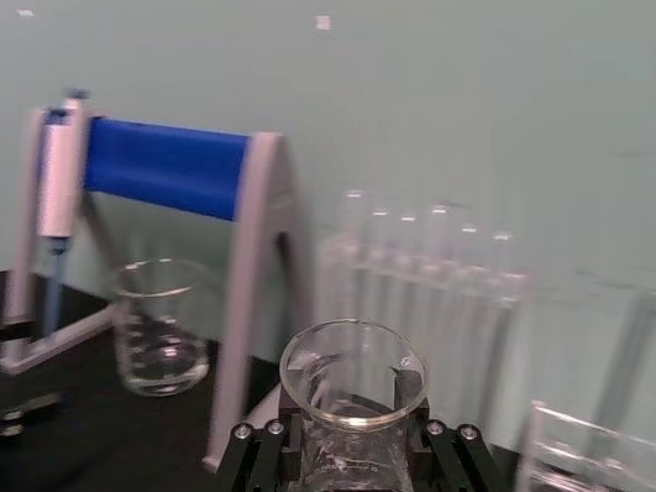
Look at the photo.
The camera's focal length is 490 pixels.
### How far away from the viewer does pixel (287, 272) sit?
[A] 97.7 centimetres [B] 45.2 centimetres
B

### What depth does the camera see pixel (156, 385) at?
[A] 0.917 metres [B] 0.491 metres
B

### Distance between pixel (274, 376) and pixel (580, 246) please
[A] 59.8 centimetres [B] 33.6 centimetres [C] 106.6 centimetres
B

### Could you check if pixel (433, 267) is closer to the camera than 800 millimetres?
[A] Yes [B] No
A

